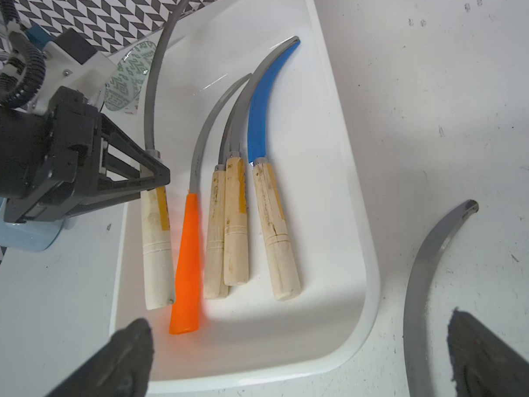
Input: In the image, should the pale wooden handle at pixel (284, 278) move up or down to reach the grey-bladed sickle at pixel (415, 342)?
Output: down
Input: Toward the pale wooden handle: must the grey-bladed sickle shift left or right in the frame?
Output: left
